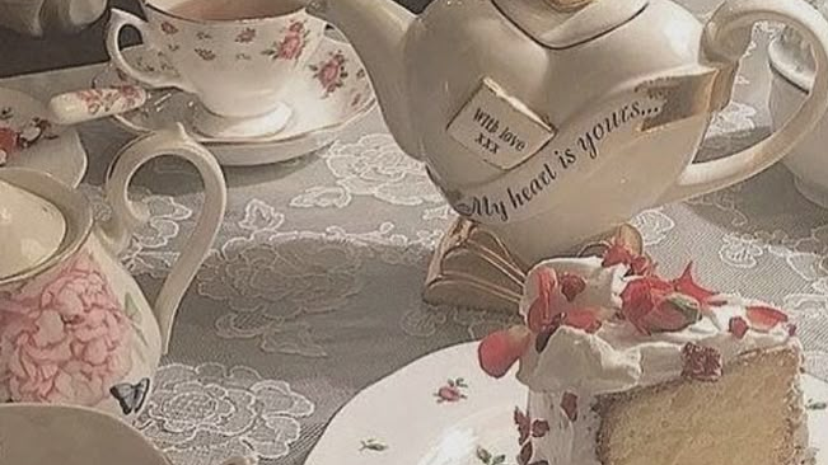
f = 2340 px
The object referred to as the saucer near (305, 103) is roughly 130mm long.
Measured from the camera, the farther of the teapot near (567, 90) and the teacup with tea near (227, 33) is the teacup with tea.
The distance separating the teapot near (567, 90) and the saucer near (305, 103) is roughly 250mm.
